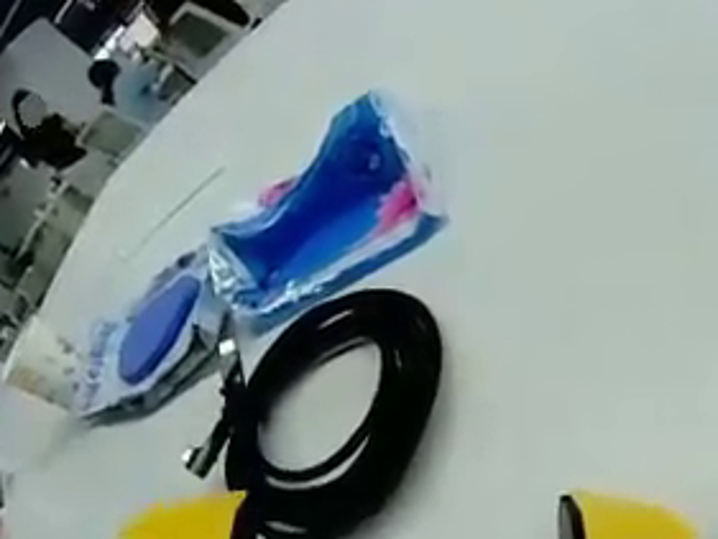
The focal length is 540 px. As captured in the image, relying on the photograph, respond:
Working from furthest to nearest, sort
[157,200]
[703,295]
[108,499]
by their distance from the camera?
[157,200] > [108,499] > [703,295]

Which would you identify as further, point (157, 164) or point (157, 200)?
point (157, 164)

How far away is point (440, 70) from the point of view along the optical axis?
31.7 centimetres

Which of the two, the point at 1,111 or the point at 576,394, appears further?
the point at 1,111

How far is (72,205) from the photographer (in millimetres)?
4136

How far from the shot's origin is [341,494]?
0.17 metres

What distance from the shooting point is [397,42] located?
0.40 metres

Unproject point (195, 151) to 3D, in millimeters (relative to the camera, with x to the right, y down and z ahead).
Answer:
(-215, -152, 673)

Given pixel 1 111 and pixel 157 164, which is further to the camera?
pixel 1 111

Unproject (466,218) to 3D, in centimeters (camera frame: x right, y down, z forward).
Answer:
(4.4, -2.1, 22.0)

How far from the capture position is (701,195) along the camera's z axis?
0.14m

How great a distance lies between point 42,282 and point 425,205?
520.9 centimetres

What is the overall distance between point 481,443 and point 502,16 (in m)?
0.26

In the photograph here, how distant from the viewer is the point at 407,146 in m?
0.24

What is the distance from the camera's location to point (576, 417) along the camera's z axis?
13.8cm

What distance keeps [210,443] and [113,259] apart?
0.54m

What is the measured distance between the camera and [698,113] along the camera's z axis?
16.0 centimetres

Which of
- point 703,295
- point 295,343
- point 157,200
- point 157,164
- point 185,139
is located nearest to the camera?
point 703,295

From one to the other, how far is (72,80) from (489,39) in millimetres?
5745

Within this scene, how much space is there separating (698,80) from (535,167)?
77mm

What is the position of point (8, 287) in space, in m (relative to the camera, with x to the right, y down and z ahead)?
(-3.529, 0.196, 4.607)

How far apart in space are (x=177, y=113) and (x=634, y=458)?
3.564 ft

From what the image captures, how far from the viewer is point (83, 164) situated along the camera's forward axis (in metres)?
3.43
